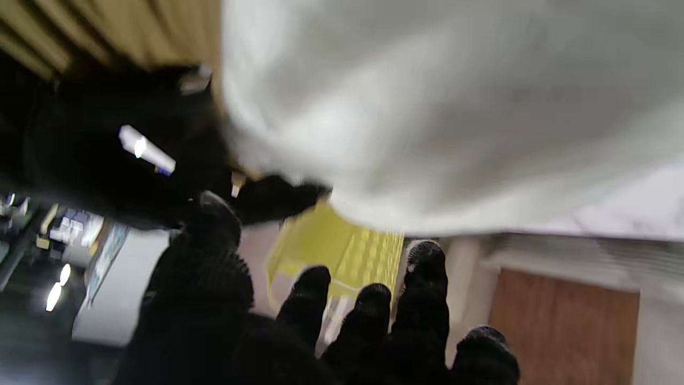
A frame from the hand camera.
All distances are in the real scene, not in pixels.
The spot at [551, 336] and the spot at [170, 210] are 475 mm apart.
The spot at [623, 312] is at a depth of 354 mm.
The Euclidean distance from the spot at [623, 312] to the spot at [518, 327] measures 120 mm.
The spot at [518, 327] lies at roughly 415 mm from the camera.
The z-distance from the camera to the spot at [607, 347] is 348 mm.
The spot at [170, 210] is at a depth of 169 mm.
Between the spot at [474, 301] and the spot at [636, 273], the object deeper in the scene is the spot at [474, 301].
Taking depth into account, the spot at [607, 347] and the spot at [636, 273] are 101 mm apart.
